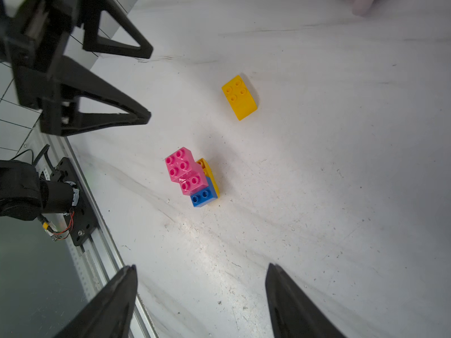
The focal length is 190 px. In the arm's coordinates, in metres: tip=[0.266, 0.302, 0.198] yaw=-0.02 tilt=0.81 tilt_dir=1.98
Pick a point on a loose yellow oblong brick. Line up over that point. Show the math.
Loose yellow oblong brick: at (239, 97)
Where the gripper would land: (255, 242)
Gap right in the picture ~ -0.008 m
Gap up in the picture ~ 0.194 m
Picture right, in the arm's axes = (cos(yaw), sin(yaw)) = (cos(-0.02), sin(-0.02)) = (1.000, -0.020)
Picture up, in the arm's axes = (-sin(yaw), cos(yaw)) = (0.020, 1.000)
Move = gap right * picture right + gap up * picture up = -0.008 * (1.000, -0.020) + 0.194 * (0.020, 1.000) = (-0.004, 0.194) m
New position = tip + move = (0.266, 0.302) + (-0.004, 0.194) = (0.262, 0.496) m
Distance to move = sqrt((-0.004)**2 + 0.194**2) = 0.194 m
Lined up before moving (within 0.02 m)? 0.194 >= 0.02, so no
